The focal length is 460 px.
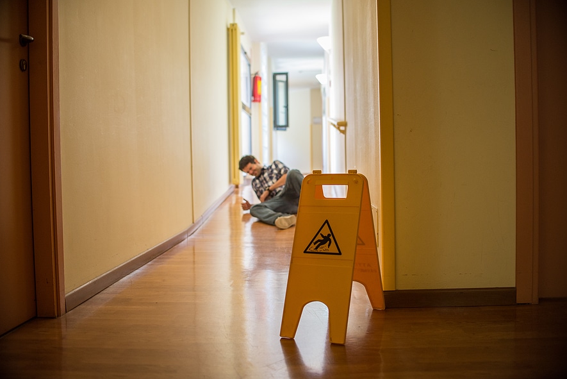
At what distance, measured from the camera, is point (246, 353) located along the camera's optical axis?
142 centimetres

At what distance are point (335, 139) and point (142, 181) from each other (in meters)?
3.47

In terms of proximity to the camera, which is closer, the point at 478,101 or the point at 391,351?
the point at 391,351

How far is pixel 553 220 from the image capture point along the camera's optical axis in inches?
74.3

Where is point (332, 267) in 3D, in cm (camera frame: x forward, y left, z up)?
(155, -17, -26)

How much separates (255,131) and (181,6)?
6.25 metres

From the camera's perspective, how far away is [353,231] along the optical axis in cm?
156

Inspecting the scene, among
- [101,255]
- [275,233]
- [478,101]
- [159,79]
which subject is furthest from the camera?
[275,233]

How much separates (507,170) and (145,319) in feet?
5.08

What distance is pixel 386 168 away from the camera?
1837mm

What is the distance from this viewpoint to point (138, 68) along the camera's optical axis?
2.69 m

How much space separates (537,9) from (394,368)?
152 cm

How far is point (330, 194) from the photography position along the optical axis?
5153mm

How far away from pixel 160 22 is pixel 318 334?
8.03 ft

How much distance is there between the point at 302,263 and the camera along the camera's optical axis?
1.58 metres

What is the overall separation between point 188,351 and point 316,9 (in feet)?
23.0

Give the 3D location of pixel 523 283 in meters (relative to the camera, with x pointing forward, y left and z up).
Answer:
(1.86, -0.97, -0.38)

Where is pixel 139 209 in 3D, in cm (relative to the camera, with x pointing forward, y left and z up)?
(268, 84, -12)

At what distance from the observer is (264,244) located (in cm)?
330

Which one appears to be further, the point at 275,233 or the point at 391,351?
the point at 275,233

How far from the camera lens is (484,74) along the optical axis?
1844 millimetres

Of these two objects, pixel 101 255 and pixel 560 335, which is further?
pixel 101 255

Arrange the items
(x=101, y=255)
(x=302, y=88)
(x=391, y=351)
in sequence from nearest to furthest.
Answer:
(x=391, y=351) → (x=101, y=255) → (x=302, y=88)
